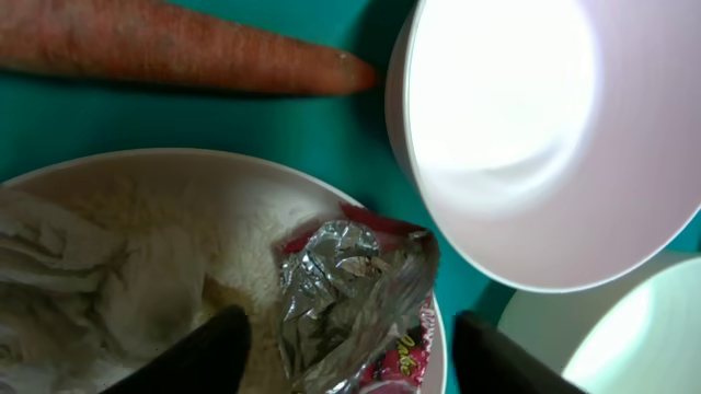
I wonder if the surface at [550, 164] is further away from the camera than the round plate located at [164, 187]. Yes
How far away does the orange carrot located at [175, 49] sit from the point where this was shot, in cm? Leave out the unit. 9.3
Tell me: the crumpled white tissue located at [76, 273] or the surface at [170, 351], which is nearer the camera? surface at [170, 351]
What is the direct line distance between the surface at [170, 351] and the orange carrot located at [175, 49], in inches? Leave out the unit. 2.9
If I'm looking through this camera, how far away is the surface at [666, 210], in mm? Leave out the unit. 122
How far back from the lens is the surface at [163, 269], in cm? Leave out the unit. 10.3
